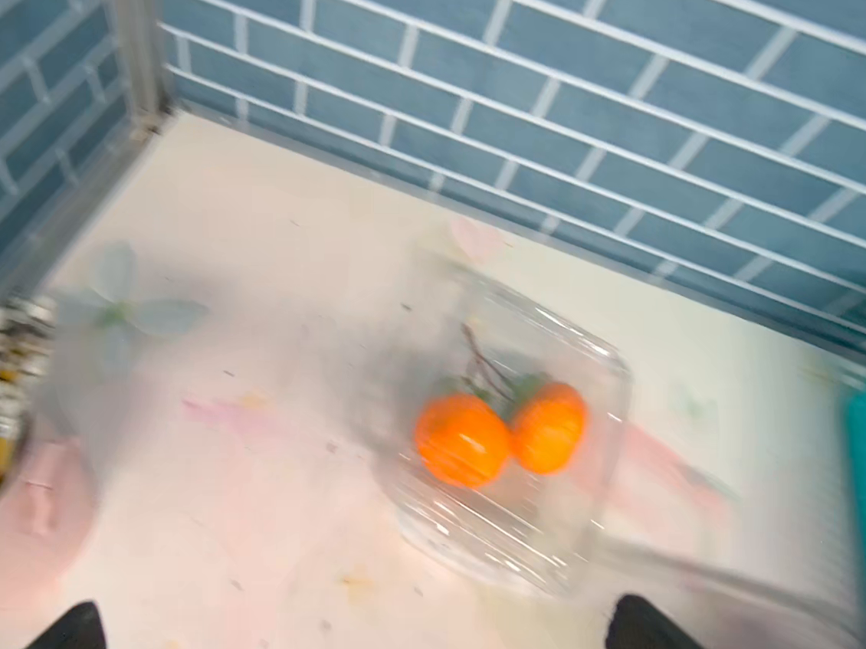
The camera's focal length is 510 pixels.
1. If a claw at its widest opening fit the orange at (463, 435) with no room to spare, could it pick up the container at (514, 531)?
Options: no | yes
no
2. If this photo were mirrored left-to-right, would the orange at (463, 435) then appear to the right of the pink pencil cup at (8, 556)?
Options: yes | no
no
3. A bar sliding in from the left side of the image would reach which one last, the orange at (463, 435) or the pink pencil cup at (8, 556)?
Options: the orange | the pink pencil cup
the orange
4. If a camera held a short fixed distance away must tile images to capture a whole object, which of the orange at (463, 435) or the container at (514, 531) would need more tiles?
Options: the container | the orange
the container
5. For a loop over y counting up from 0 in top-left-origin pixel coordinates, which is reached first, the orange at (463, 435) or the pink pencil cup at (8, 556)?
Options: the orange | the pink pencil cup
the orange
